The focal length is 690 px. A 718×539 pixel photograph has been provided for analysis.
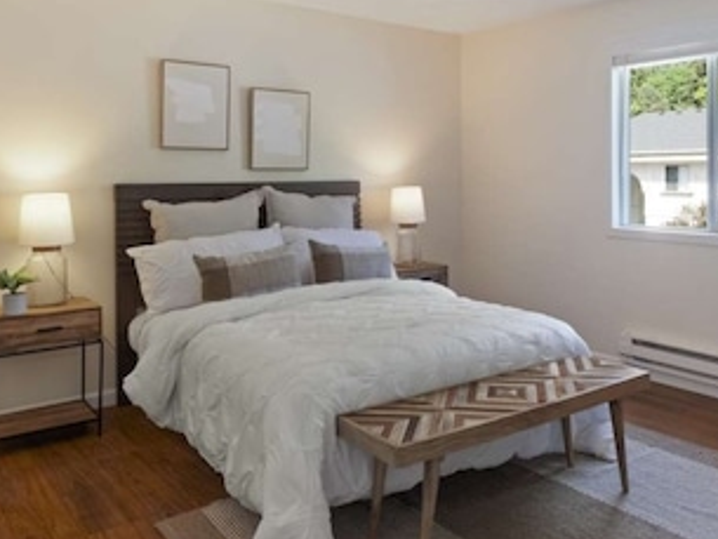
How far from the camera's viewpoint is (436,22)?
15.7 ft

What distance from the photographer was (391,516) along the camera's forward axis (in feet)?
8.65

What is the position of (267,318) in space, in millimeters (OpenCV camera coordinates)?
(-390, 204, 3101)

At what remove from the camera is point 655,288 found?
406 cm

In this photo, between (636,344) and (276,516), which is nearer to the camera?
(276,516)

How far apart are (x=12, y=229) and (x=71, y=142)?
529 mm

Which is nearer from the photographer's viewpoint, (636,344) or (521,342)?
(521,342)

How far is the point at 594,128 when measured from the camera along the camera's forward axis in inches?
169

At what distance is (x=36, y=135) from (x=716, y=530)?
11.6ft

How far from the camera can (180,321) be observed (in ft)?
10.5

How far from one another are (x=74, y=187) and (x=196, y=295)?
0.96m

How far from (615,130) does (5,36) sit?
348 cm

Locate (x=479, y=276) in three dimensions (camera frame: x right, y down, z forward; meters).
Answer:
(0.94, 0.04, 5.30)

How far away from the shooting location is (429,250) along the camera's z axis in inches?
207

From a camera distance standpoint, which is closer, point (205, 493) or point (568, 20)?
point (205, 493)

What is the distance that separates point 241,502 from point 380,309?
100 cm

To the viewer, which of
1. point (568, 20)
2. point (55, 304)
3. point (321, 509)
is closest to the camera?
point (321, 509)

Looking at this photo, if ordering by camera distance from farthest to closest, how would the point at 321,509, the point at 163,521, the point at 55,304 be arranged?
the point at 55,304 > the point at 163,521 > the point at 321,509

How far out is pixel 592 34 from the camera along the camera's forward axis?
13.9 feet

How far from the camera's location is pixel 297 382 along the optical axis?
238cm

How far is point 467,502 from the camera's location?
8.90 ft

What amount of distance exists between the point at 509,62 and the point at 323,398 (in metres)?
3.37

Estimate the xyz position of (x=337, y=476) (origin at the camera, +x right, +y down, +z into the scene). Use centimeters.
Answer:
(-6, 69, 243)
